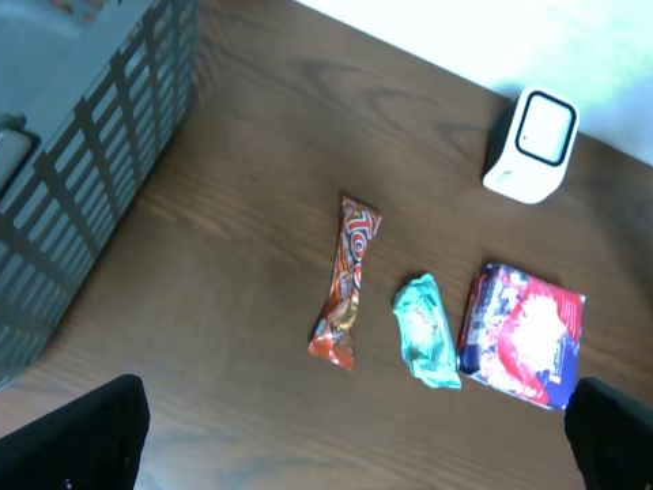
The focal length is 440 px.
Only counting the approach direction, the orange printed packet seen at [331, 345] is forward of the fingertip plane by 28.3 cm.
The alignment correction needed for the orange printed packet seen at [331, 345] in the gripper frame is 2.2 cm left and 21.2 cm down.
